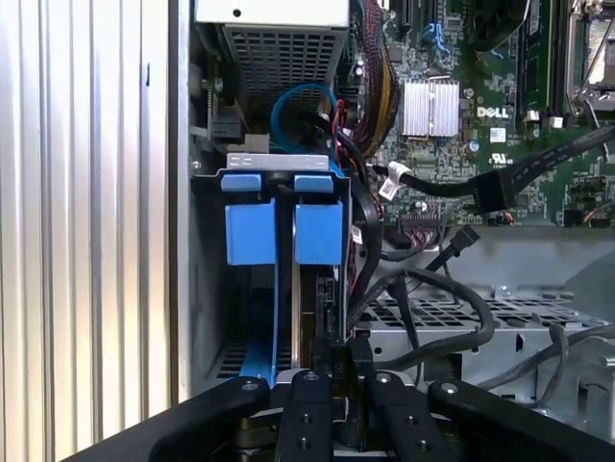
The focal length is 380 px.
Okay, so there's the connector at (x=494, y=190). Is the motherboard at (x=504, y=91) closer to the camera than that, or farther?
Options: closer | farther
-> farther
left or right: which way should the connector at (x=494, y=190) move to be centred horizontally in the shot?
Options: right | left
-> left
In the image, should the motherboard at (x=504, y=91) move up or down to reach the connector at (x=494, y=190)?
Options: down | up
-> down
